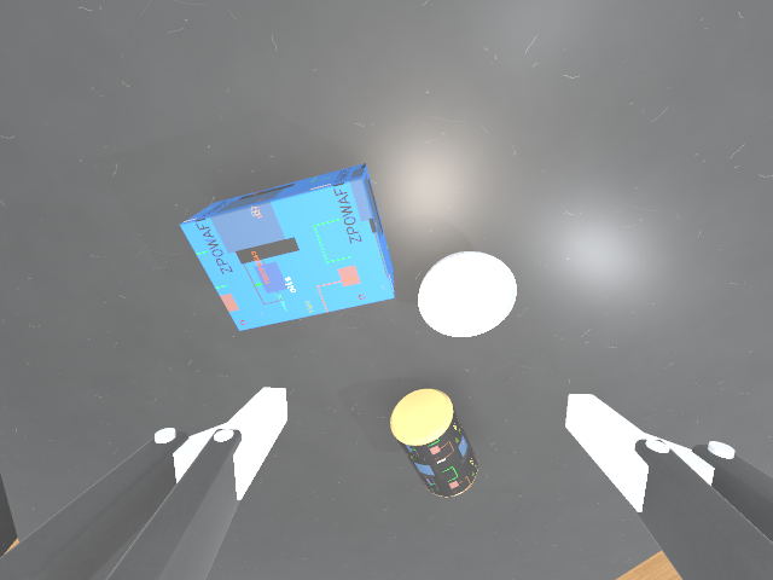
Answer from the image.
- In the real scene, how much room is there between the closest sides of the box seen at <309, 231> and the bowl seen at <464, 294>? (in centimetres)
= 2.3
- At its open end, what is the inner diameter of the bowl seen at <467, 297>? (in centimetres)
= 8.5
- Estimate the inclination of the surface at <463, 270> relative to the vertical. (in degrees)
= 90
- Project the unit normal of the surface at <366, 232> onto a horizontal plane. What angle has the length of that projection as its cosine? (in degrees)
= 90
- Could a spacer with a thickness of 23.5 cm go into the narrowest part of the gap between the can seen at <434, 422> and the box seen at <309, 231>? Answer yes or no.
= no
